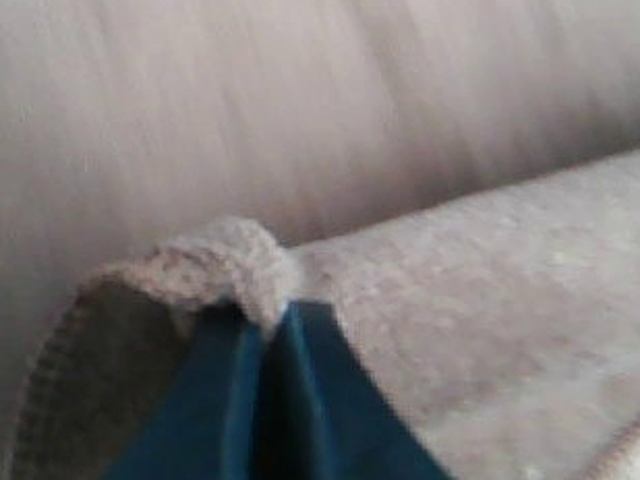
How far does the camera sit from the point at <123, 478> in centimetres? Leave out the unit.

8.3

Which is farther out, the point at <100, 83> or the point at <208, 450>?

point at <100, 83>

How far is the point at <216, 214> from where the picture was taken in centimetres? Leave out the unit.

25.0

